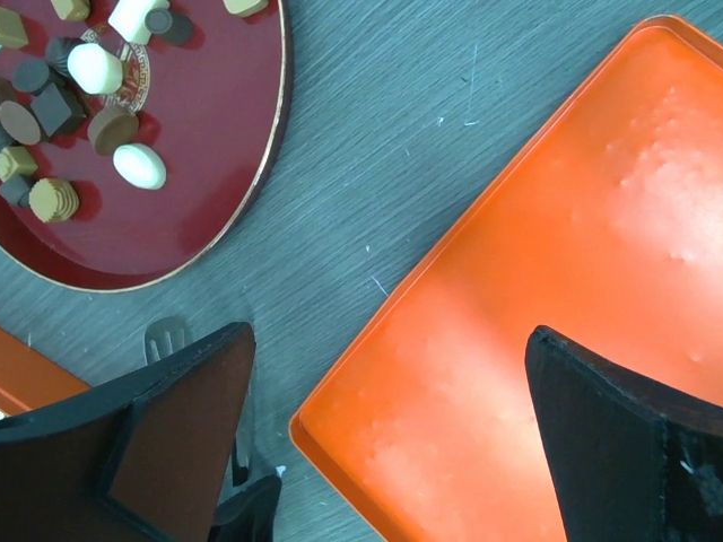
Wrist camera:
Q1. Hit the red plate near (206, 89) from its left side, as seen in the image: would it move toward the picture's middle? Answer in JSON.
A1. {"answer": "yes"}

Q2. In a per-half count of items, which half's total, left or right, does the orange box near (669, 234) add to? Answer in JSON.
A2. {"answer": "right"}

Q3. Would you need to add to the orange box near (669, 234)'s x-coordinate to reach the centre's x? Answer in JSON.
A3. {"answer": "no"}

